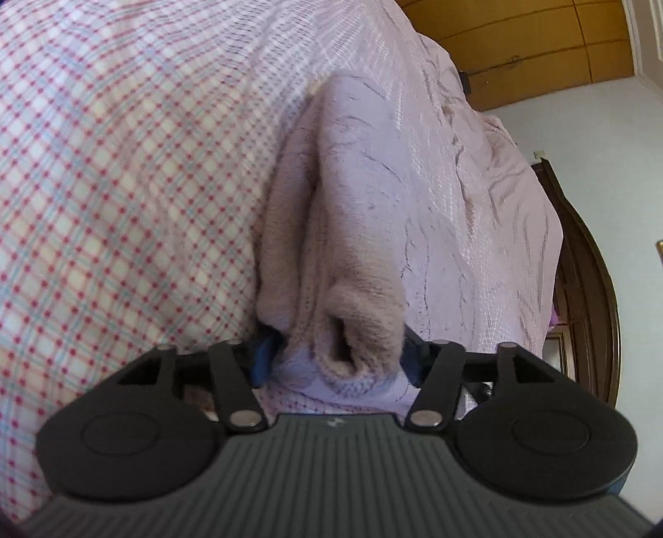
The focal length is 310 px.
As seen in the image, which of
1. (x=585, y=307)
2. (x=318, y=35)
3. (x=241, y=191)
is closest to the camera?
(x=241, y=191)

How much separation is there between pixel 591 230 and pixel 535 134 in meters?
1.144

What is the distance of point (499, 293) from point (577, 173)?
1889 mm

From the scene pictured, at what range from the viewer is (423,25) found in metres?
1.992

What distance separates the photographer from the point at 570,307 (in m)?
1.353

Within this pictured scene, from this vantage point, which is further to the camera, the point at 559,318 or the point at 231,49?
the point at 559,318

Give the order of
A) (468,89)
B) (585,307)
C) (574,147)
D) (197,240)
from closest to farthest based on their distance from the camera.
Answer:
(197,240)
(585,307)
(574,147)
(468,89)

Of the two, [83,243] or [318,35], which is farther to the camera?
[318,35]

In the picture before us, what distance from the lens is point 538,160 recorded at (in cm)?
200.3

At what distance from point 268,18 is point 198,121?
5.19 inches

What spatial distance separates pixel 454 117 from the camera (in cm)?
94.6

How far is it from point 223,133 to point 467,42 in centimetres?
295.4

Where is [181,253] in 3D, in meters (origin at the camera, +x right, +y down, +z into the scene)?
(-0.063, -0.002, 0.112)

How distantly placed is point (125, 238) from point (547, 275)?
1477 mm

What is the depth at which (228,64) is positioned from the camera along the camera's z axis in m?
0.143

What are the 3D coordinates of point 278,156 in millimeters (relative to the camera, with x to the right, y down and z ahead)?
(-34, -59, 168)

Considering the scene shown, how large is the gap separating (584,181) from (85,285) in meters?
2.562

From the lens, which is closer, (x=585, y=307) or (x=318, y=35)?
(x=318, y=35)

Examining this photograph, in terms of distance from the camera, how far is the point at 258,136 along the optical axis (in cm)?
15.9

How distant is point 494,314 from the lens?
2.226ft

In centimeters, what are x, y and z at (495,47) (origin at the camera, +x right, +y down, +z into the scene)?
(143.6, -193.9, 204.5)

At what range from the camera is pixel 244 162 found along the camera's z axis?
148mm

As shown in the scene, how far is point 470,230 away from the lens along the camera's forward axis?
624 mm
